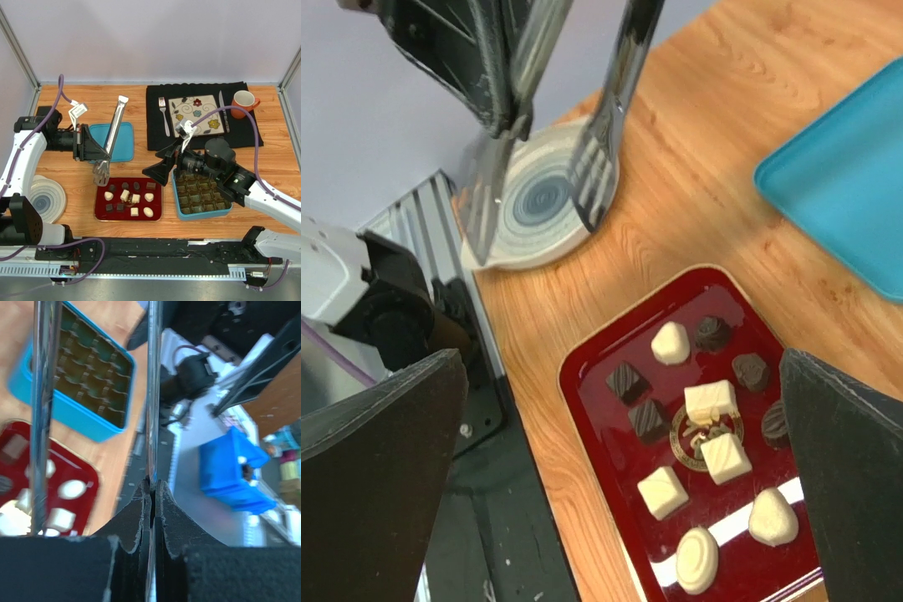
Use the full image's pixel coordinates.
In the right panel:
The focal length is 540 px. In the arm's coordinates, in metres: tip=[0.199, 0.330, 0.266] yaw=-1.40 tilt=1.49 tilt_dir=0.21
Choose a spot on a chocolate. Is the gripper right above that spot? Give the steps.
Chocolate: at (726, 458)
Going straight down, the gripper lands at: (779, 524)
Gap right in the picture ≈ -0.028 m
Gap up in the picture ≈ 0.044 m
Picture right, in the arm's axes = (cos(yaw), sin(yaw)) = (cos(-1.40), sin(-1.40)) = (0.170, -0.985)
Picture up, in the arm's axes = (-sin(yaw), cos(yaw)) = (0.985, 0.170)
Move = gap right × picture right + gap up × picture up = -0.028 × (0.170, -0.985) + 0.044 × (0.985, 0.170) = (0.039, 0.035) m
Goal = tip + move = (0.199, 0.330) + (0.039, 0.035) = (0.238, 0.365) m
Distance to move = √(0.039² + 0.035²) = 0.052 m
Lined up (within 0.02 m)? 0.052 ≥ 0.02, so no
